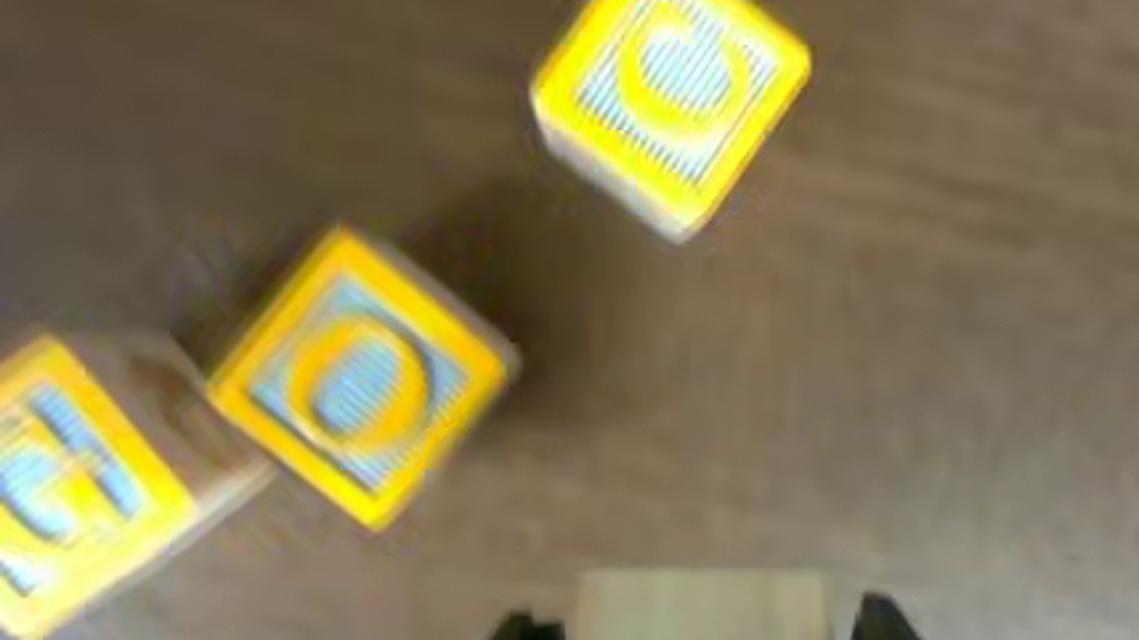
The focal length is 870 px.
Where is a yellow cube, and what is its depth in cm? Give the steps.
Location: (670, 78)
Endpoints: (577, 21), (753, 150)
Apparent size = sqrt((753 - 577)**2 + (150 - 21)**2) = 218 px
Physical size ~ 3.0 cm
Distance = focal length * physical size / apparent size = 870 * 3.0 / 218 = 12.0 cm
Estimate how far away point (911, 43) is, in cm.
15.5
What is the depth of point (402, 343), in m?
0.12
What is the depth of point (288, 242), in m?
0.15
